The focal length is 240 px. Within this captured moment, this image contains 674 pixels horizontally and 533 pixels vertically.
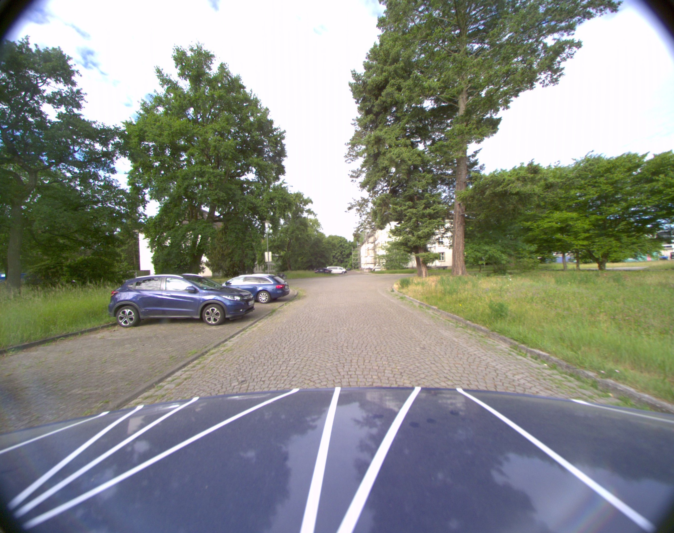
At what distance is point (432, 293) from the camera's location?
10.9 meters

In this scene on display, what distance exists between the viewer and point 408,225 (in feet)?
59.9

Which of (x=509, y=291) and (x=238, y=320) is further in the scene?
(x=509, y=291)

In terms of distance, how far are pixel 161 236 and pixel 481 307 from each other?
32.3 m

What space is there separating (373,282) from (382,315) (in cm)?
1622

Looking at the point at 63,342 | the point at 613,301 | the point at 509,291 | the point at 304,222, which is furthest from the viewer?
the point at 304,222

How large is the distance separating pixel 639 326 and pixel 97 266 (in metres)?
35.7

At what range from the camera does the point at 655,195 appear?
732 inches

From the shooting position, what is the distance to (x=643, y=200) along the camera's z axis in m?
18.7

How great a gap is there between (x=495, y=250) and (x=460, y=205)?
4176 mm

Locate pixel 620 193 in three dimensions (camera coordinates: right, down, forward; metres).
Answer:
(24.08, -6.44, 20.20)

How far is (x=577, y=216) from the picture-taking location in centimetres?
2219

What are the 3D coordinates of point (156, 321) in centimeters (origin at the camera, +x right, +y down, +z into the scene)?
(-544, 158, 710)

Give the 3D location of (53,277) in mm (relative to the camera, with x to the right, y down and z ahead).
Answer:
(-29652, 829, 24652)

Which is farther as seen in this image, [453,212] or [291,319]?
[453,212]

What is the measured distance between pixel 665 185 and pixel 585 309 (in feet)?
72.2

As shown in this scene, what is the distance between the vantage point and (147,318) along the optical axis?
7068 mm

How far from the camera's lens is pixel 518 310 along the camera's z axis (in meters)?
7.00

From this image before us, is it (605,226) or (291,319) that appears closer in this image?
(291,319)

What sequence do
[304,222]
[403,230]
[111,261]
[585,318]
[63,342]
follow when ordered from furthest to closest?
[304,222] > [111,261] > [403,230] > [63,342] > [585,318]

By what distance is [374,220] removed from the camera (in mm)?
21210

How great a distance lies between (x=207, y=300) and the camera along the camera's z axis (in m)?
7.13

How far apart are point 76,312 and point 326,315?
7747 mm
